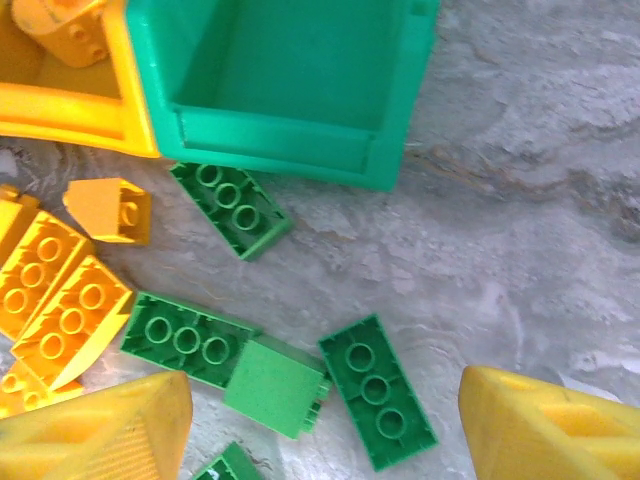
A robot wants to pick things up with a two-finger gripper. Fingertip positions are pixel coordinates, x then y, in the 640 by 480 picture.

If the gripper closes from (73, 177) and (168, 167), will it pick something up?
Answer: No

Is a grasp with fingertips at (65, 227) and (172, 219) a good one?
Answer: Yes

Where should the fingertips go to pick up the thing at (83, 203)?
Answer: [[63, 227], [180, 203]]

